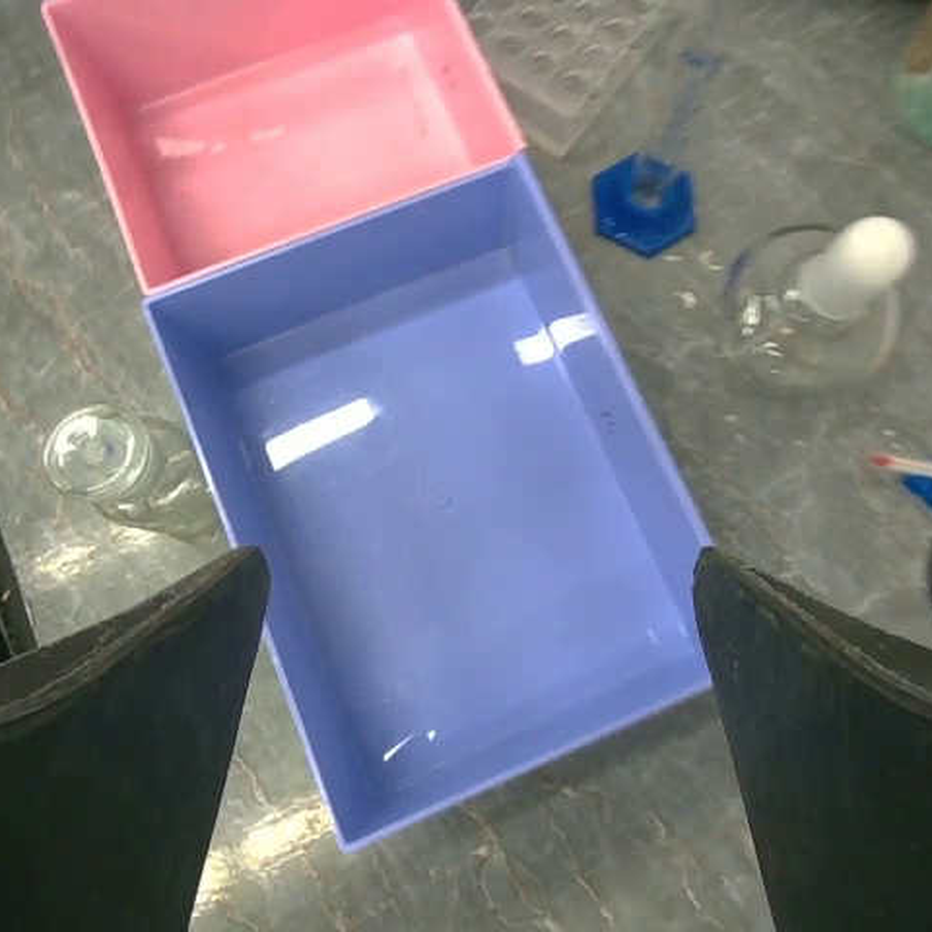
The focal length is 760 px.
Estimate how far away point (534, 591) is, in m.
0.348
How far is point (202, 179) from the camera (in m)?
0.388
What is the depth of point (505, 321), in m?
0.374
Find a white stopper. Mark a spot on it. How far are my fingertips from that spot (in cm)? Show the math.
Where the fingertips would meet: pixel (477, 574), depth ≈ 14.9 cm
White stopper: pixel (868, 257), depth ≈ 27.7 cm
Ahead = object depth − fingertip depth = 27.7 − 14.9 = 12.8 cm
Right of the fingertips ≈ 14.2 cm
Down from the fingertips ≈ -9.8 cm
Total distance = √(ahead² + right² + down²) = √(12.8² + 14.2² + (-9.8)²) = 21.5 cm
